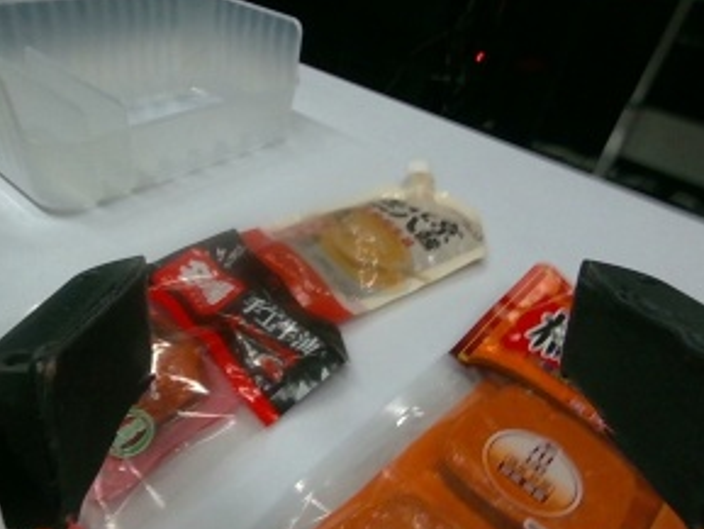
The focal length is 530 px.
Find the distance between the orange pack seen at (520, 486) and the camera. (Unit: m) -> 0.195 m
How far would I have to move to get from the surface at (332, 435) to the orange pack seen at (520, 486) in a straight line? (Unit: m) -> 0.074 m
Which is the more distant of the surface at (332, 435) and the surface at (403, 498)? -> the surface at (332, 435)
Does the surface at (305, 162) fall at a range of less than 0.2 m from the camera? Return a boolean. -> false
